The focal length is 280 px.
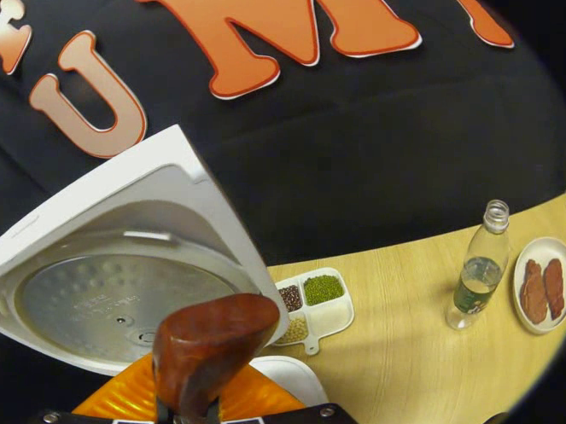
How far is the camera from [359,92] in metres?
0.376

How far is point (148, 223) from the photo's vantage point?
0.107 metres

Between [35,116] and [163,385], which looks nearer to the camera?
[163,385]

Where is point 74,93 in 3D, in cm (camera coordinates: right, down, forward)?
(-38.8, -29.0, 38.7)

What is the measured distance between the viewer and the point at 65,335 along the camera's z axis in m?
0.140

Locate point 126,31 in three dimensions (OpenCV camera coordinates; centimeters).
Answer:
(-21.7, -35.5, 31.2)

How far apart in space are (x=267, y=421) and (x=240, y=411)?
17 millimetres

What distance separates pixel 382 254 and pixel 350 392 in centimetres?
28.9

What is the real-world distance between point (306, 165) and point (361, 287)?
25.6 cm

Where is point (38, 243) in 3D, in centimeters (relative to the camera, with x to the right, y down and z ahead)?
(-10.4, 1.5, 8.3)

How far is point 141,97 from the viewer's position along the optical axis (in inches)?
15.82

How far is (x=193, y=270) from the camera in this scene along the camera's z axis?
0.133 meters

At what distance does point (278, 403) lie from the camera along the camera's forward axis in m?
0.083

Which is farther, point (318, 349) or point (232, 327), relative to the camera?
point (318, 349)

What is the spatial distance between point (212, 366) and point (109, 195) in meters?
0.077

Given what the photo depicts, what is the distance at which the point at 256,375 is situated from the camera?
10.2cm

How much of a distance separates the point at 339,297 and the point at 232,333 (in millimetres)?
415

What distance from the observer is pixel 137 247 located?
0.368 ft

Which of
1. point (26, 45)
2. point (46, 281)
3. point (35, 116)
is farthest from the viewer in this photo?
point (35, 116)

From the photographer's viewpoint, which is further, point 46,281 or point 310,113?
point 310,113

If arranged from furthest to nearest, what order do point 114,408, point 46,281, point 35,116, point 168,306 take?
1. point 35,116
2. point 168,306
3. point 46,281
4. point 114,408

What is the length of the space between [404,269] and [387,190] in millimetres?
157

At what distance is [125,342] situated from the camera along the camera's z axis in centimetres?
16.7
